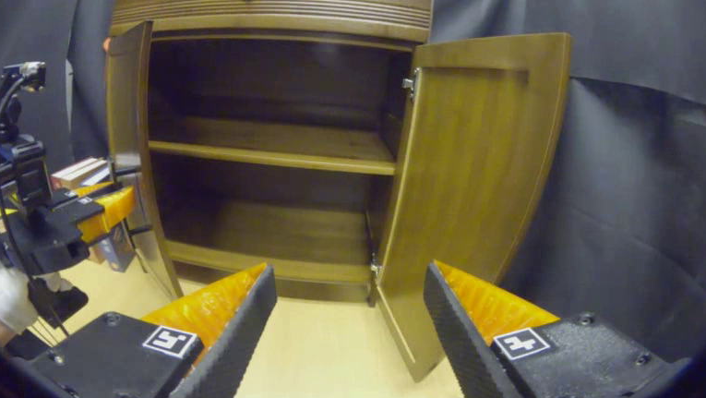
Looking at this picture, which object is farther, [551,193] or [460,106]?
[551,193]

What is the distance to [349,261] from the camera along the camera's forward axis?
26.22 inches

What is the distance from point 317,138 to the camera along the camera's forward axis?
23.81 inches

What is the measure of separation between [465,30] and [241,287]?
1.14m

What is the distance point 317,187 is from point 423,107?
543 millimetres

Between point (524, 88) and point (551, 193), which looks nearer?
point (524, 88)

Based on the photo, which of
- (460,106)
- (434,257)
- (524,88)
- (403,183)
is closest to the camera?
(524,88)

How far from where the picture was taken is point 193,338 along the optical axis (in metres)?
0.08

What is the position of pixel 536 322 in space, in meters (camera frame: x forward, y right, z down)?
(0.086, 0.067, 0.056)

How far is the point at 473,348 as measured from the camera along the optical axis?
82mm

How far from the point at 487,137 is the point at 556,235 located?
825mm

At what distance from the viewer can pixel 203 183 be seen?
2.715ft

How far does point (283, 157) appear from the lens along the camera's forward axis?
477 mm

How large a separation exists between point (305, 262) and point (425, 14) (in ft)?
1.96

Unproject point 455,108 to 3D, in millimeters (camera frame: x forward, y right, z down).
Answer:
(282, 109, -105)

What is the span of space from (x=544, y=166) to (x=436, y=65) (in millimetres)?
225

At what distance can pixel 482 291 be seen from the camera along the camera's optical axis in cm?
11.6

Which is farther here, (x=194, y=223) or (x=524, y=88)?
(x=194, y=223)

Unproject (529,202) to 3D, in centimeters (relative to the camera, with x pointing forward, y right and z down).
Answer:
(17.6, 12.0, 0.7)

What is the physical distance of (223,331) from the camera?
93 millimetres

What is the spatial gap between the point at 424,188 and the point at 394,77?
12.97 inches

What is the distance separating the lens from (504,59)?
0.604 feet

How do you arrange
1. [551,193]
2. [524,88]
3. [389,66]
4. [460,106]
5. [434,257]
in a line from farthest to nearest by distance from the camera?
[551,193], [389,66], [434,257], [460,106], [524,88]
